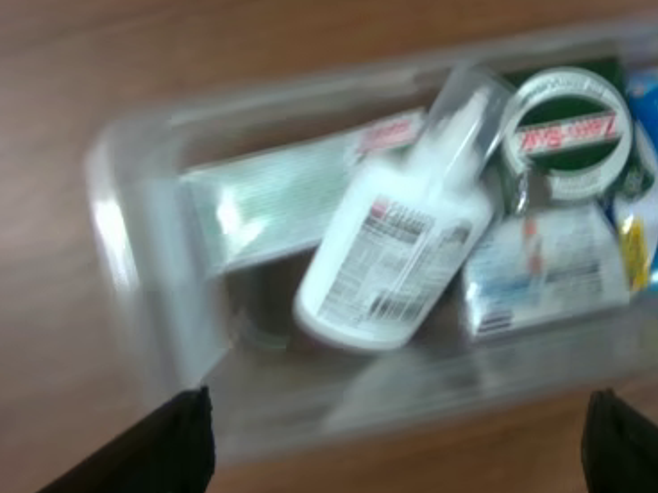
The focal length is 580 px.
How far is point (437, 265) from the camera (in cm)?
26.8
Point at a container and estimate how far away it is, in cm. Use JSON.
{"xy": [303, 393], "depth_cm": 31.0}
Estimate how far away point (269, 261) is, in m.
0.308
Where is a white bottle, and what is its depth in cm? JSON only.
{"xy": [413, 211], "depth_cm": 26.4}
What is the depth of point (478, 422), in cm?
31.7
